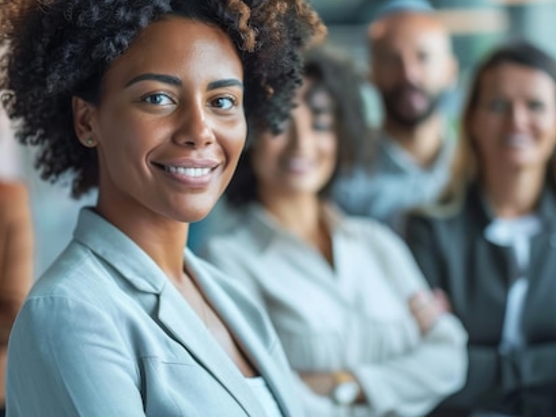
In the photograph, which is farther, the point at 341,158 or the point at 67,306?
the point at 341,158

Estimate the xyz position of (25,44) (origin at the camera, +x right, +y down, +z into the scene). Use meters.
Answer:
(-0.39, -0.25, 1.56)

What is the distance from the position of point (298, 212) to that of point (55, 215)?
2.23 meters

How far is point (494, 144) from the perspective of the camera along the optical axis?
3069 mm

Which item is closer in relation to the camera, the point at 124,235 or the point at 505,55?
the point at 124,235

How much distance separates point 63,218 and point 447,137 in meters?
1.88

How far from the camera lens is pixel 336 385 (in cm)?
255

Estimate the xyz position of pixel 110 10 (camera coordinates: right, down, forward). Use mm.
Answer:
(-241, -286, 1453)

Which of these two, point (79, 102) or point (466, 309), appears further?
point (466, 309)

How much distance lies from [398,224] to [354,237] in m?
0.39

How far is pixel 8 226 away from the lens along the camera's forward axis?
319cm

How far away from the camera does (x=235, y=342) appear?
1.66 metres

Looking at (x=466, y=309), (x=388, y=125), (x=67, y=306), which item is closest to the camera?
(x=67, y=306)

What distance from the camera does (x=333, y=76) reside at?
2.88 meters

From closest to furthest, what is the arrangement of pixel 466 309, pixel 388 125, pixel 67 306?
pixel 67 306 → pixel 466 309 → pixel 388 125

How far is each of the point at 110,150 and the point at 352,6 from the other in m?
5.51

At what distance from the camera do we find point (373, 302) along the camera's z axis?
8.95ft

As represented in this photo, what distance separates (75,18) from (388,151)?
2269mm

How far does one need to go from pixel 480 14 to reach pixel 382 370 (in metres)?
4.60

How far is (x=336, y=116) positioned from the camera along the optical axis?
289 cm

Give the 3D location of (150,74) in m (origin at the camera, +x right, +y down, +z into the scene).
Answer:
(-0.18, -0.19, 1.45)

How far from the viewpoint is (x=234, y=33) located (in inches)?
60.6

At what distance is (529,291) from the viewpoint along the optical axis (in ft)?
9.61
